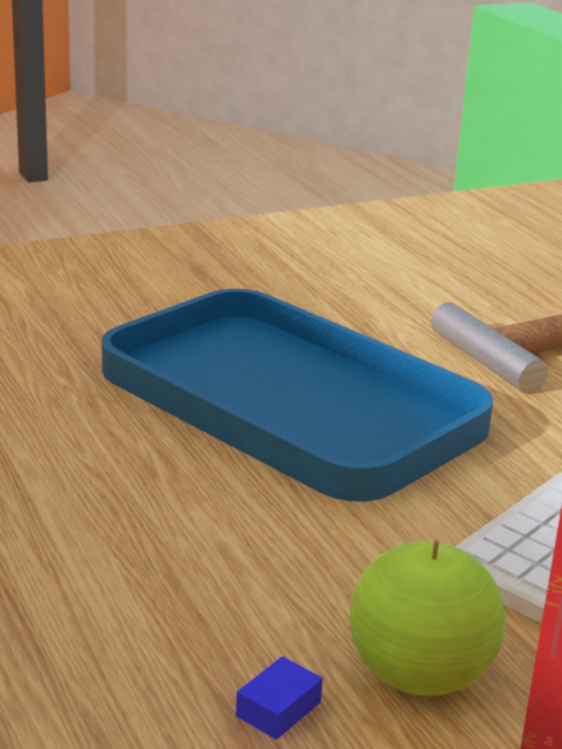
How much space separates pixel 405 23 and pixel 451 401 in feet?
10.308

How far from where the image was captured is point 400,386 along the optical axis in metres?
0.954

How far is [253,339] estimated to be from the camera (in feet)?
3.324

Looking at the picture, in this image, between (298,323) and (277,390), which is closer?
(277,390)

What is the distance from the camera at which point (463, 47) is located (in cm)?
383.0

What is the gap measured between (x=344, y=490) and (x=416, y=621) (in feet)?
0.654

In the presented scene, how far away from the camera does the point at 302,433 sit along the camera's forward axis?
0.887m

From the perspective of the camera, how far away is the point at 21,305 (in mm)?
1055

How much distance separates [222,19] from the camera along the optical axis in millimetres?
4174

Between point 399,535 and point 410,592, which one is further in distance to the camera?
point 399,535

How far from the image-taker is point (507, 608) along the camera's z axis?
731 millimetres

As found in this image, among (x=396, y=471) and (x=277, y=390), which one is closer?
(x=396, y=471)

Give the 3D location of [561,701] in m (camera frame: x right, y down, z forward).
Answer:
(0.103, 0.121, 0.492)

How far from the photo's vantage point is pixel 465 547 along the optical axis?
75.6 centimetres

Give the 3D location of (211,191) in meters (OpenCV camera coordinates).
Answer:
(-0.192, -0.509, 3.707)

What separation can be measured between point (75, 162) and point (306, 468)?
10.436 feet

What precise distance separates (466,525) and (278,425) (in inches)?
6.18
